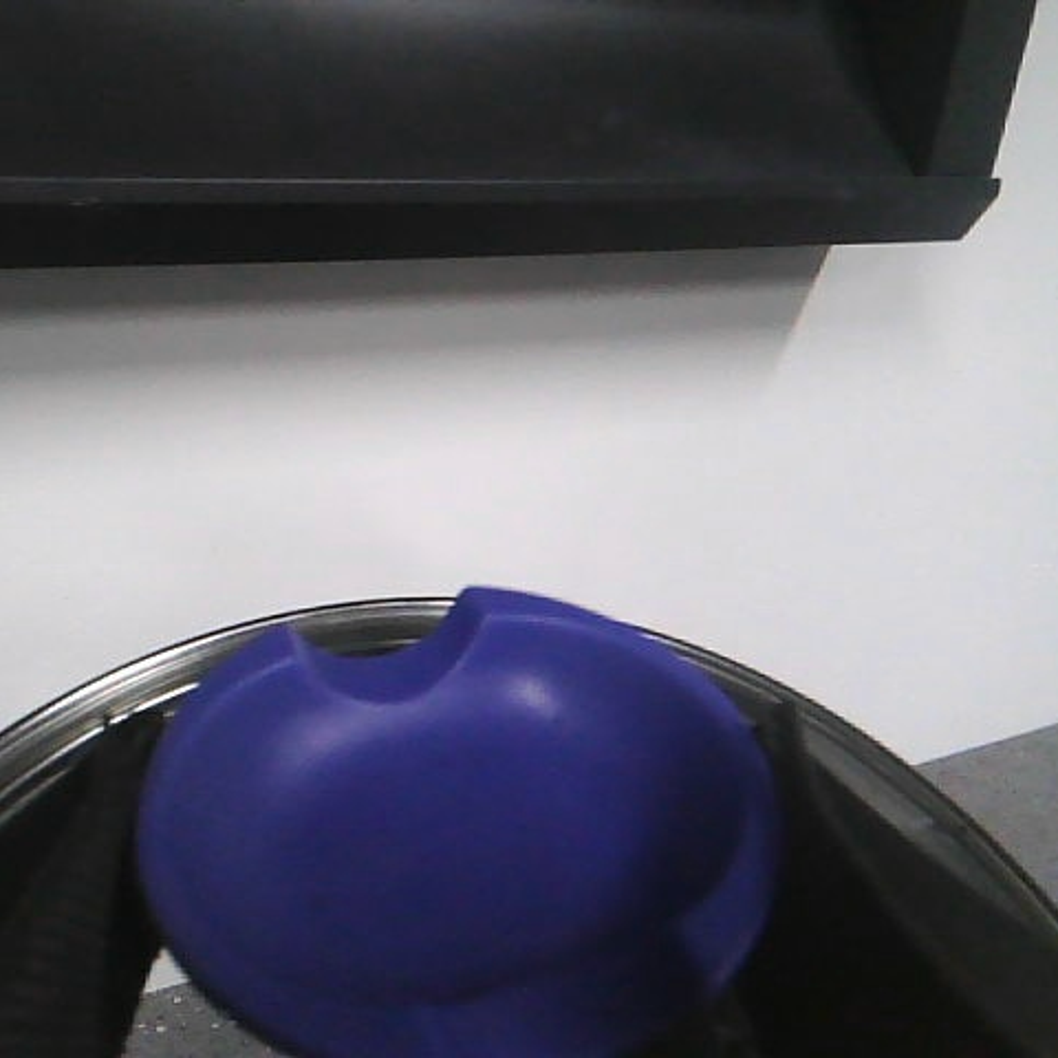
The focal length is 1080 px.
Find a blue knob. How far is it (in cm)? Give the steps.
Position in the image: (488, 838)
Opposite edges: (139, 823), (776, 823)
Span in the image = 776 − 139 = 637 px
Real span ≈ 5.1 cm
Distance from the camera = focal length × real span / span in the image = 1080 × 5.1 / 637 = 8.6 cm
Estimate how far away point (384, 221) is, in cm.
31.5
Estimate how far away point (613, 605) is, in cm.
49.3
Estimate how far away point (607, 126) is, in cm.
36.1
